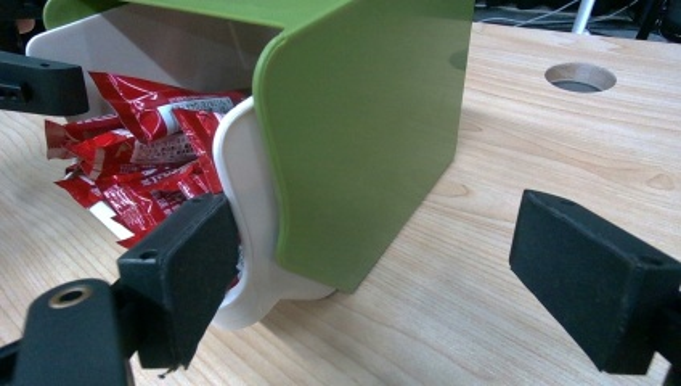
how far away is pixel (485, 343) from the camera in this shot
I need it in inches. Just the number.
5.9

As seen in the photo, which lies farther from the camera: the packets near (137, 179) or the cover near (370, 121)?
packets

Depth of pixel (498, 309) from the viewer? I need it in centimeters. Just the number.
15.8

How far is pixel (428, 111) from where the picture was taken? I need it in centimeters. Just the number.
16.7

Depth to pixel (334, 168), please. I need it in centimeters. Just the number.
11.7

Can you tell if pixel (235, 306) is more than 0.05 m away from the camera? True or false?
true

